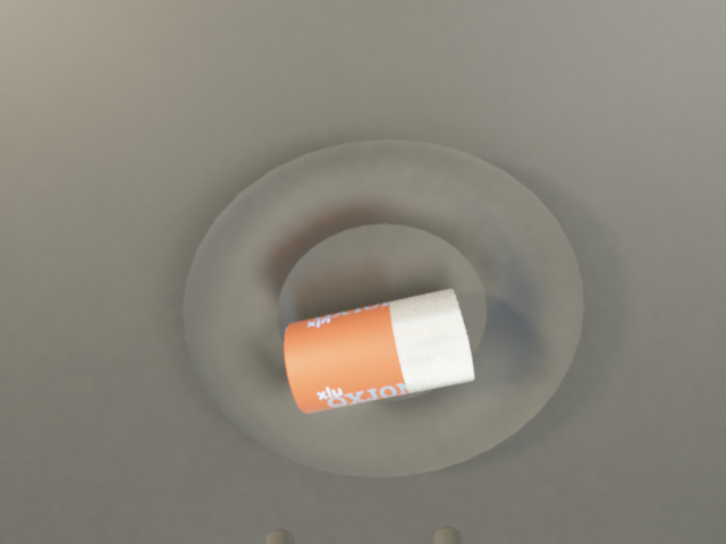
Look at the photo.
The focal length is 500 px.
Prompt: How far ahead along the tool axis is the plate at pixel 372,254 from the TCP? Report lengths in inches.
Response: Approx. 3.4 in.

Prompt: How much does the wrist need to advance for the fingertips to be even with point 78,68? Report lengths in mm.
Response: Roughly 92 mm ahead of the tips.

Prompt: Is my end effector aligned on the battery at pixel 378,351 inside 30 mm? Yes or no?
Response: Yes.

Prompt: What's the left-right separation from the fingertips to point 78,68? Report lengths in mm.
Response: 88 mm to the left, more or less.

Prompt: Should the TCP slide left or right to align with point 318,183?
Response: Looks like left.

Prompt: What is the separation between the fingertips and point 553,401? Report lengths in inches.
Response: I'd put it at 5.1 in.

